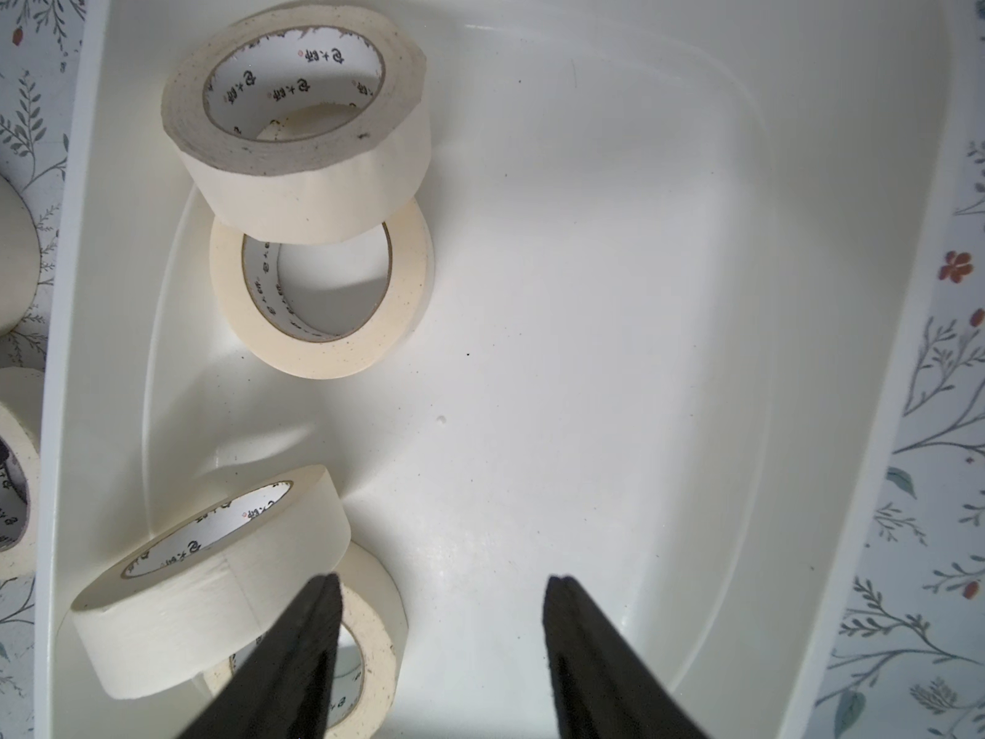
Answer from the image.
Given the gripper's current pointing direction, how far ahead of the fingertips is the white plastic tub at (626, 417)?
(A) 0.400 meters
(B) 0.657 meters
(C) 0.148 meters
(D) 0.244 meters
Answer: C
Checking: how far is the art tape roll at (318, 65) from my camera right now?
(A) 0.212 meters
(B) 0.124 meters
Answer: A
The gripper should point straight at the art tape roll at (318, 65). How far must it move in each in-plane direction?
(A) 0.069 meters left; 0.121 meters up
(B) 0.069 meters right; 0.121 meters up
(C) 0.069 meters right; 0.121 meters down
(D) 0.069 meters left; 0.121 meters down
Answer: A
If the gripper were to line up with the white plastic tub, would it shift left or right?
(A) right
(B) left
Answer: A
